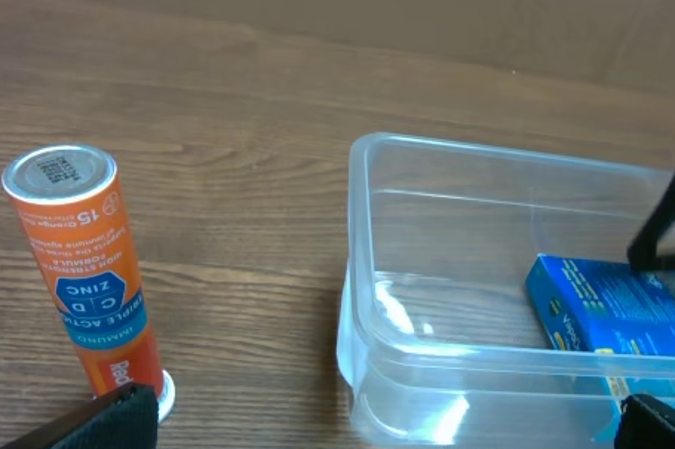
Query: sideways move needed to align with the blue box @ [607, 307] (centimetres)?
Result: Right: 12.5 centimetres
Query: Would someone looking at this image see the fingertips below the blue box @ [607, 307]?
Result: Yep
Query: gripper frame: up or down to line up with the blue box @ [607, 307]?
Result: Down
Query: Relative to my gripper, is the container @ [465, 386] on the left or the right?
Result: Right
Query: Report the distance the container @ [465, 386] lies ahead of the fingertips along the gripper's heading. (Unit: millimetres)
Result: 61 millimetres
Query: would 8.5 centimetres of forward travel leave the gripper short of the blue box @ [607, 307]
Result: Yep
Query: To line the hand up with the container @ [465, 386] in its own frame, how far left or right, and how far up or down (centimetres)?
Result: Right: 2.8 centimetres / down: 4.9 centimetres
